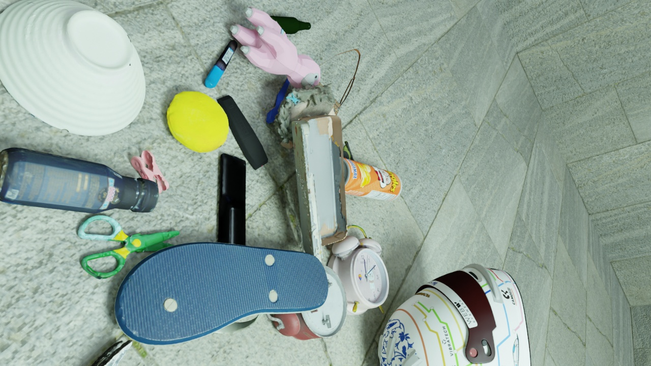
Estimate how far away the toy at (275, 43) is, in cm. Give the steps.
Edge pixels: (245, 10), (317, 85)
Physical size across the view ~ 17.8 cm
Size in the image = sqrt((317 - 245)**2 + (85 - 10)**2) = 104 px
Focal length ~ 470 px
Depth = focal length * physical size / size in the image = 470 * 17.8 / 104 = 80.4 cm
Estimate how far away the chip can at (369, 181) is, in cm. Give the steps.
Edge pixels: (344, 175), (401, 188)
Physical size across the view ~ 11.2 cm
Size in the image = sqrt((401 - 344)**2 + (188 - 175)**2) = 58 px
Depth = focal length * physical size / size in the image = 470 * 11.2 / 58 = 90.8 cm
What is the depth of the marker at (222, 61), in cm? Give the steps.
Edge pixels: (234, 40), (207, 87)
Physical size across the view ~ 8.7 cm
Size in the image = sqrt((234 - 207)**2 + (87 - 40)**2) = 54 px
Depth = focal length * physical size / size in the image = 470 * 8.7 / 54 = 75.7 cm
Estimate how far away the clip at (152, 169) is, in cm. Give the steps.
Edge pixels: (142, 151), (165, 190)
Physical size across the view ~ 5.8 cm
Size in the image = sqrt((165 - 142)**2 + (190 - 151)**2) = 45 px
Depth = focal length * physical size / size in the image = 470 * 5.8 / 45 = 60.6 cm
